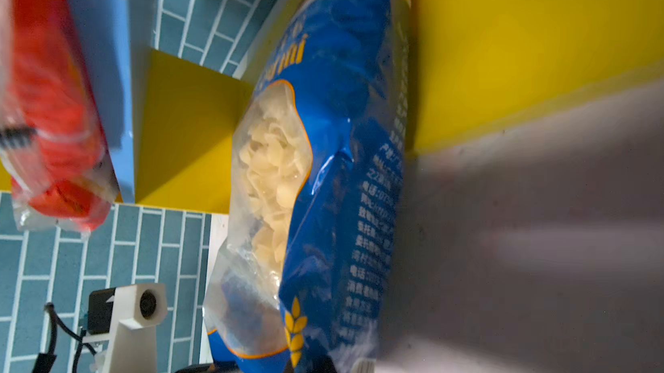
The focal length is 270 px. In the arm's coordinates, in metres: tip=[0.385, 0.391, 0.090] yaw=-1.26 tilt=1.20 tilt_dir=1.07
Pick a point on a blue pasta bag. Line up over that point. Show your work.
Blue pasta bag: at (297, 285)
Spot straight below the gripper: (356, 361)
Offset right in the picture ≈ 0.013 m, ignoring height (the point only appears left of the landing spot because of the viewpoint)
Offset up in the picture ≈ 0.026 m
Picture right, in the arm's axes = (cos(yaw), sin(yaw)) = (cos(-1.26), sin(-1.26)) = (0.306, -0.952)
Picture up, in the arm's axes = (-sin(yaw), cos(yaw)) = (0.952, 0.306)
Move = offset right × picture right + offset up × picture up = 0.013 × (0.306, -0.952) + 0.026 × (0.952, 0.306) = (0.029, -0.004) m
New position = tip + move = (0.385, 0.391) + (0.029, -0.004) = (0.414, 0.387) m
Length of the move = √(0.029² + (-0.004)²) = 0.029 m
Lined up already (within 0.02 m)? 0.029 ≥ 0.02, so no
